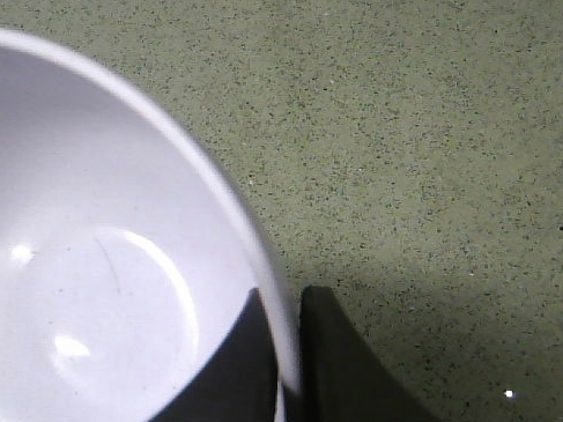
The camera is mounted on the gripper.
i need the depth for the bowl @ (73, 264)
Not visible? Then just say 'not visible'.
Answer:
About 161 millimeters.
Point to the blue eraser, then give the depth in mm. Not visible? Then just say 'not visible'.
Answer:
not visible
